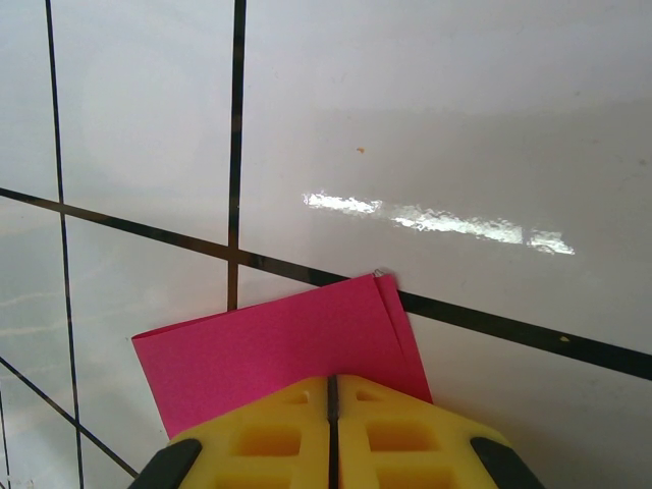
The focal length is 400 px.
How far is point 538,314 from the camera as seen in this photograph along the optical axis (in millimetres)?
67

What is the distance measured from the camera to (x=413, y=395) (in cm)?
8.2

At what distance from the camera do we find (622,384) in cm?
6.2

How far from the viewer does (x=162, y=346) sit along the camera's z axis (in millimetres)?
122

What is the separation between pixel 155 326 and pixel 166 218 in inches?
1.51

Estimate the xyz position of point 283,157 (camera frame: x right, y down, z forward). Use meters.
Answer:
(-0.010, -0.021, 0.093)

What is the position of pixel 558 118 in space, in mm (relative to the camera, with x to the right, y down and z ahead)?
(36, -20, 62)

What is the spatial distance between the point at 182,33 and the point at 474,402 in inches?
4.48

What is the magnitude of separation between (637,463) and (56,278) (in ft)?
0.658

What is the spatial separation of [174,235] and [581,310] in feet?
0.343

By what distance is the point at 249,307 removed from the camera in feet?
0.343

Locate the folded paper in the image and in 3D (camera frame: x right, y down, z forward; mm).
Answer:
(265,341), at (-15, 23, 99)

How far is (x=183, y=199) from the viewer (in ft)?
0.381

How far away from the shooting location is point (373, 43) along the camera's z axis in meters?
0.077

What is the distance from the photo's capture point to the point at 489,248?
71 millimetres

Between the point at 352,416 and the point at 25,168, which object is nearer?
the point at 352,416

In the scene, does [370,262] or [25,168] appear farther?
[25,168]

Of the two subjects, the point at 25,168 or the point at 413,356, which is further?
the point at 25,168
